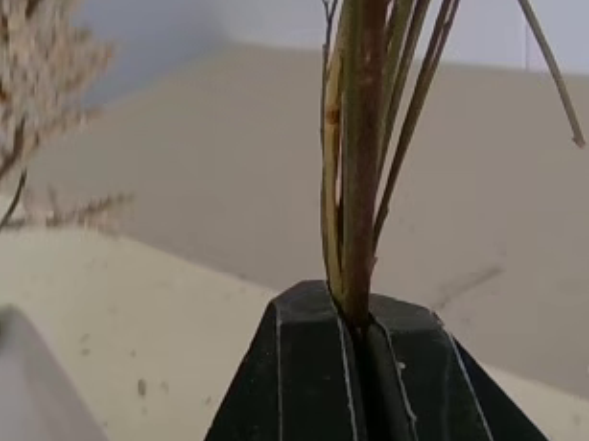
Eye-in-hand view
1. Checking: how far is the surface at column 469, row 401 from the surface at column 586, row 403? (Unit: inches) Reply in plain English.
Approximately 12.5 inches.
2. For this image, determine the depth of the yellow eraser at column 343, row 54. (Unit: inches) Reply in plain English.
I'd need a view that shows the yellow eraser, and this one doesn't.
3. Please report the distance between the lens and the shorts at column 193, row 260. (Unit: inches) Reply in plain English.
I don't see any shorts in this image.
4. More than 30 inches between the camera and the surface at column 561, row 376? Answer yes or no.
No
